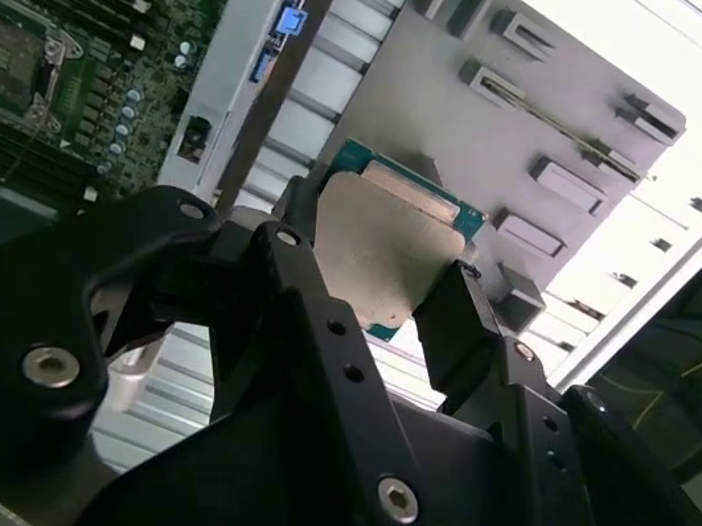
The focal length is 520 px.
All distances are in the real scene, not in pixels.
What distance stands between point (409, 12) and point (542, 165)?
0.14 m

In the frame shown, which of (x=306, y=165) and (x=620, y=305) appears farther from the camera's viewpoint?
(x=620, y=305)

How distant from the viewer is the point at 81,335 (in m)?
0.07

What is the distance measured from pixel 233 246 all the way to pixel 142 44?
27.1 cm

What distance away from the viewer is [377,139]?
1.259 feet

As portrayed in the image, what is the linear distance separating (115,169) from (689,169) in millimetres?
431

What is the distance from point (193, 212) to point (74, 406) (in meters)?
0.05

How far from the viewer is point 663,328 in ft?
4.68

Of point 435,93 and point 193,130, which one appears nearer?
point 193,130

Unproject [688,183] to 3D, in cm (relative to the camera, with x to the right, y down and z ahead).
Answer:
(26.1, -6.2, 40.6)

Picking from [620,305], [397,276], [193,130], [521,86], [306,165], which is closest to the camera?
[397,276]

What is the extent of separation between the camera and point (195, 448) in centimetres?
6.5

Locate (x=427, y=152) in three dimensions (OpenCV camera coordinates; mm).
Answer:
(56, -81, 387)

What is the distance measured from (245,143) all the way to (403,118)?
0.11 meters

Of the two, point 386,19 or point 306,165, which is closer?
point 386,19

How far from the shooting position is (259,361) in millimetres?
91

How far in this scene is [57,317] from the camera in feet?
0.22

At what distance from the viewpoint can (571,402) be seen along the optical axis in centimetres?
11.2

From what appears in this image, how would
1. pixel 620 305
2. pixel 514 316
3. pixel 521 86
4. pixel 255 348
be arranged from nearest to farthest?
pixel 255 348 < pixel 521 86 < pixel 514 316 < pixel 620 305

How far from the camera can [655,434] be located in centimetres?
165.1

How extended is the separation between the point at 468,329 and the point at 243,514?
0.274 feet

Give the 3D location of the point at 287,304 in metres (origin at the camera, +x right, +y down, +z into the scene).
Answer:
(-0.011, 0.007, 0.089)

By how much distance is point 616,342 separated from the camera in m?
0.48
